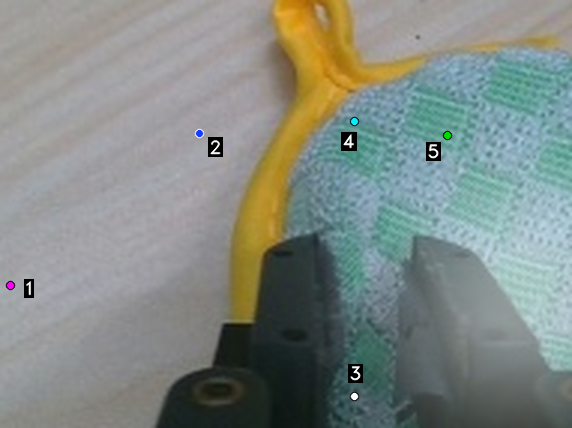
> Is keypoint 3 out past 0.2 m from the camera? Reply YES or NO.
NO
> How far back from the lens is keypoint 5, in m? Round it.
0.10 m
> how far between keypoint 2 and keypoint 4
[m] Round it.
0.05 m
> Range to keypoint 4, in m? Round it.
0.11 m
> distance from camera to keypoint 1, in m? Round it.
0.13 m
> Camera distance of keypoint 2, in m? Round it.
0.14 m
